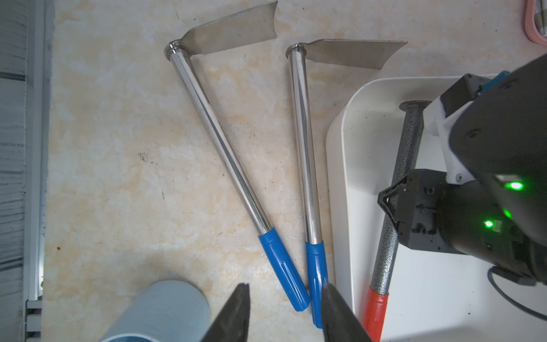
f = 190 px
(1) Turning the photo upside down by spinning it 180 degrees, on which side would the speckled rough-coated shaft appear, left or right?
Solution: Left
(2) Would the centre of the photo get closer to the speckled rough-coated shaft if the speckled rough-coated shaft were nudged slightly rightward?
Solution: No
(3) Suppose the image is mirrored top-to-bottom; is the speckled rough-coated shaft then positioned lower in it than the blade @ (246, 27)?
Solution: No
